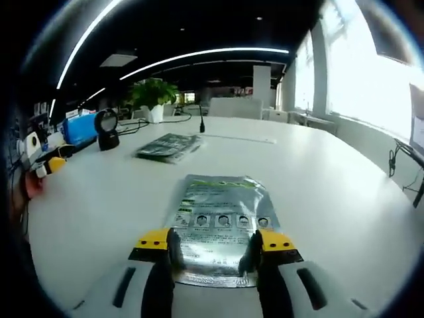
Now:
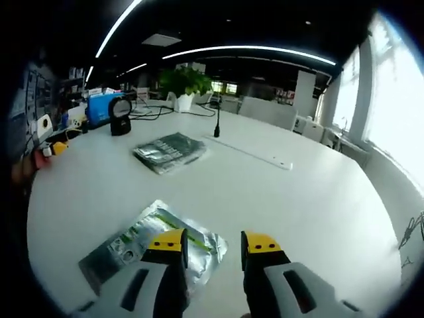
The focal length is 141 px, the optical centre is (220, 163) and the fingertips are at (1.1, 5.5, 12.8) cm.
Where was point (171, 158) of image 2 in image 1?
[177, 150]
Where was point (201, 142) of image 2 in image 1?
[195, 135]
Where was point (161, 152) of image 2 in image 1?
[165, 148]
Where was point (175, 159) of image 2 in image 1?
[181, 150]
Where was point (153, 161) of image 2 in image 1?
[162, 155]
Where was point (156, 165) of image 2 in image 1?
[167, 157]
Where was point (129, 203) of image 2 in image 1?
[157, 192]
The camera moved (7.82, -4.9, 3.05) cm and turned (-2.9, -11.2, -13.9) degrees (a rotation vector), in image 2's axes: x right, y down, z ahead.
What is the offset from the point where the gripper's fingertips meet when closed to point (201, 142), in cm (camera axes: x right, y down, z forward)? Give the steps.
Match in image 1: (195, 135)
Lens distortion: small
Corrected for the turn = (195, 135) rotated by (2.9, 11.2, 13.9) degrees = (231, 126)
Disparity in x = 231 - 201 = 30 px
Pixels from centre = 231 - 220 = 11 px
Depth = (focal length * move right - pixels from centre * move ahead) / disparity = (141 * 7.82 - 11 * 3.05) / 30 = (1102.62 - 33.55) / 30 = 1069.07 / 30 = 35.6 cm
Right of the camera ≈ -5.0 cm
Down from the camera ≈ -5.5 cm
From the fingertips = (right, down, depth) - fingertips = (-5.0, -5.5, 35.6) - (1.1, 5.5, 12.8) = (-6.1, -11.0, 22.8) cm
If I closed now, would that point be between the fingertips? no
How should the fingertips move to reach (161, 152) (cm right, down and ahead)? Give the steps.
Match in image 1: (165, 148)
Lens distortion: small
Corrected for the turn = (165, 148) rotated by (2.9, 11.2, 13.9) degrees = (200, 133)
Disparity in x = 200 - 161 = 39 px
Pixels from centre = 200 - 220 = -20 px
Depth = (focal length * move right - pixels from centre * move ahead) / disparity = (141 * 7.82 - (-20) * 3.05) / 39 = (1102.62 - (-61)) / 39 = 1163.62 / 39 = 29.8 cm
Right of the camera ≈ -13.4 cm
Down from the camera ≈ -2.4 cm
From the fingertips = (right, down, depth) - fingertips = (-13.4, -2.4, 29.8) - (1.1, 5.5, 12.8) = (-14.5, -7.9, 17.0) cm
If I closed now, would that point be between the fingertips? no
